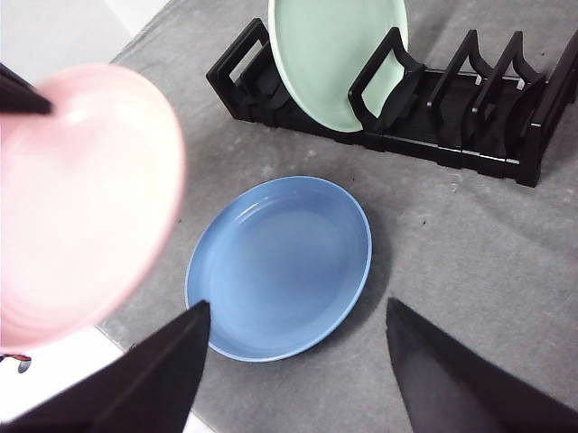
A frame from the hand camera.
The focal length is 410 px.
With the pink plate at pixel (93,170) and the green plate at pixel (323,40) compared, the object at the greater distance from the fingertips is the green plate.
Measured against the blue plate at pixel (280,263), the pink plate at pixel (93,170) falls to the left in the image.
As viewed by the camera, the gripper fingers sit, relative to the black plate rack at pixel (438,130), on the left.
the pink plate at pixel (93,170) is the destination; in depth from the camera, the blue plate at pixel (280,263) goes closer
